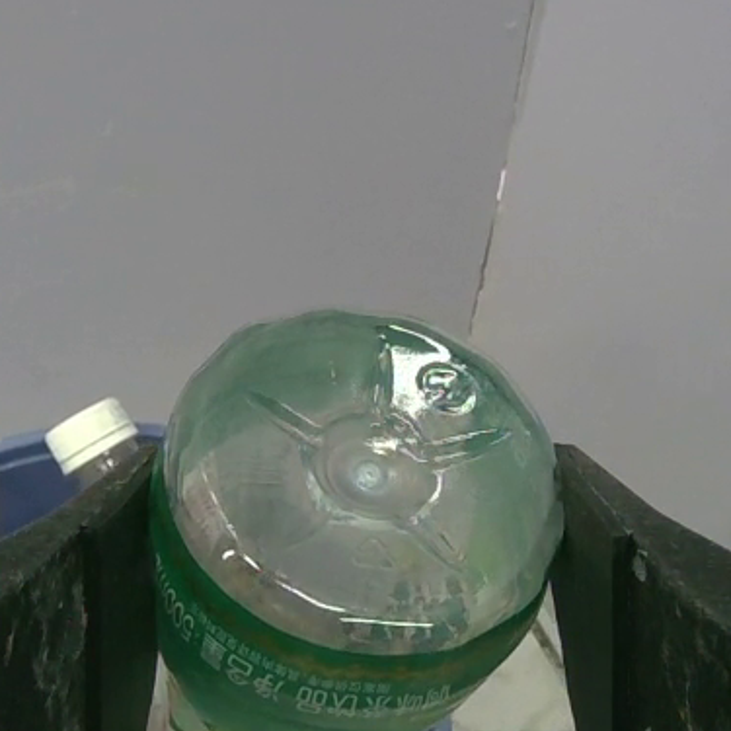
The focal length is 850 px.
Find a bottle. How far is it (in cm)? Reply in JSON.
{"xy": [359, 517], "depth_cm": 11.8}
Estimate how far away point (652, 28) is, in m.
0.38
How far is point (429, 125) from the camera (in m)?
0.48
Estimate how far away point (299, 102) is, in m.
0.43
